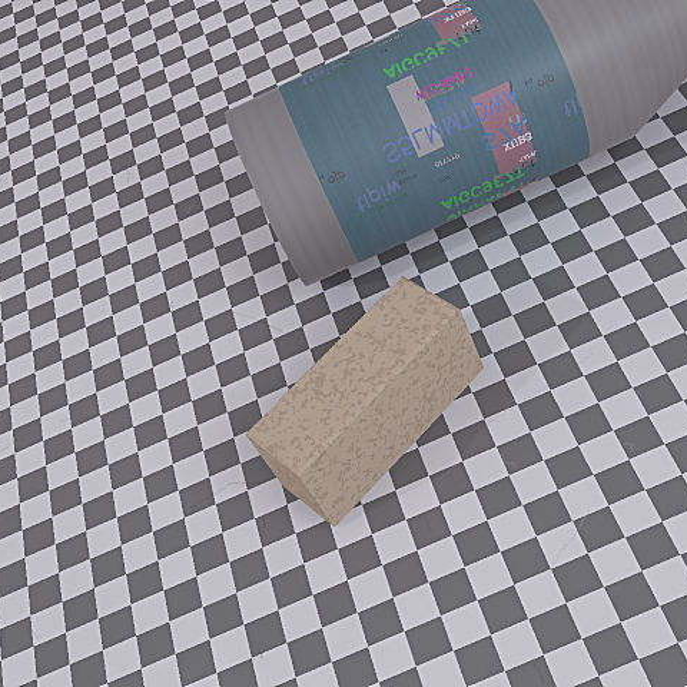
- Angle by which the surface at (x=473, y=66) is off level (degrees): 30
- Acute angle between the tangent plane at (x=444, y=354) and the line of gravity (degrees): 0
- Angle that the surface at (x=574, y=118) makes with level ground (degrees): 81
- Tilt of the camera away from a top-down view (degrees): 42
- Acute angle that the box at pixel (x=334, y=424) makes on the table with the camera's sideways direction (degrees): 44
